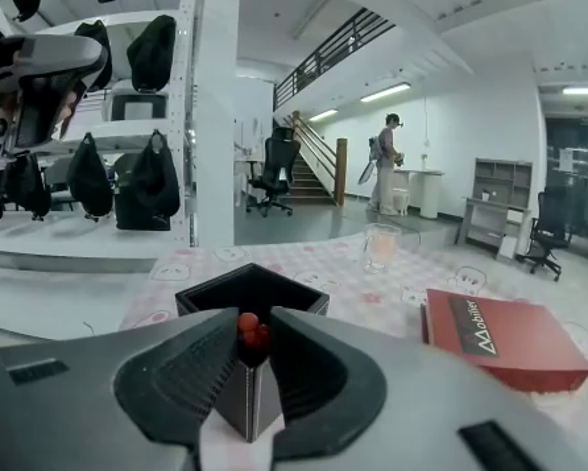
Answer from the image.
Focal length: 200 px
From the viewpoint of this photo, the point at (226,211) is 109 cm away.
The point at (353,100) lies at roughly 424 cm from the camera.
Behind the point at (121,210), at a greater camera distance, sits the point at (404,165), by 301 cm.
